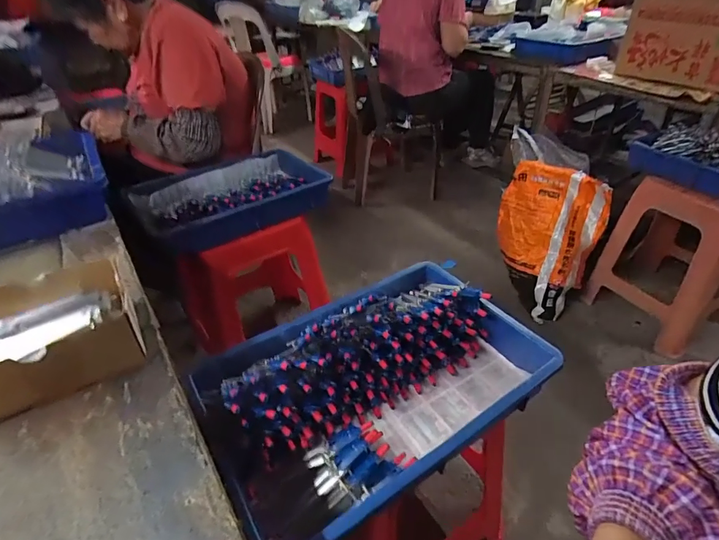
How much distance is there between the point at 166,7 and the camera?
3.173 feet

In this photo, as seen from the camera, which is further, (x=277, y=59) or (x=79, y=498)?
(x=277, y=59)

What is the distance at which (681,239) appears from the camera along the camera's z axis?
1.330m

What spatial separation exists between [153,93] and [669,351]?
5.114 feet

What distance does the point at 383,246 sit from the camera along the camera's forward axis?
1743mm

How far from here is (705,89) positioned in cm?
118.4

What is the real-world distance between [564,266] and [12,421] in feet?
4.196

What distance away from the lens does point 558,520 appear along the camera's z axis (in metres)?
0.877

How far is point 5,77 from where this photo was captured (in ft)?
4.055

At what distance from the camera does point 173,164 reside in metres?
1.101

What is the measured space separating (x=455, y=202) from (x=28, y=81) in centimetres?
162.7

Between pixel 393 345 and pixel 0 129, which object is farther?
pixel 0 129

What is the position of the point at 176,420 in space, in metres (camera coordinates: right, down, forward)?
(-0.170, 0.140, 0.408)

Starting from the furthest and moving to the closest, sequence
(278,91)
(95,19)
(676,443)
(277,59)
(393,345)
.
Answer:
(278,91), (277,59), (95,19), (393,345), (676,443)

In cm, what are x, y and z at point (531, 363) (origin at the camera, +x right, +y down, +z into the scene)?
(24.3, 13.2, 58.3)

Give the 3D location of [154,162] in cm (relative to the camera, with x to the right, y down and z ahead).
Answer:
(-52.2, -27.5, 111.9)

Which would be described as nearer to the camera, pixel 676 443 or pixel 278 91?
pixel 676 443

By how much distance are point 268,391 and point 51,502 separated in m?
0.211

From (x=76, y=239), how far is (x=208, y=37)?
24.19 inches

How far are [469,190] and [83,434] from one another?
6.173ft

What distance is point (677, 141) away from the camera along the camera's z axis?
1.127 metres

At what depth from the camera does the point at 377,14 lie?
6.569ft

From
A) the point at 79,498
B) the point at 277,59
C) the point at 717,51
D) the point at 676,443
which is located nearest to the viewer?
the point at 676,443
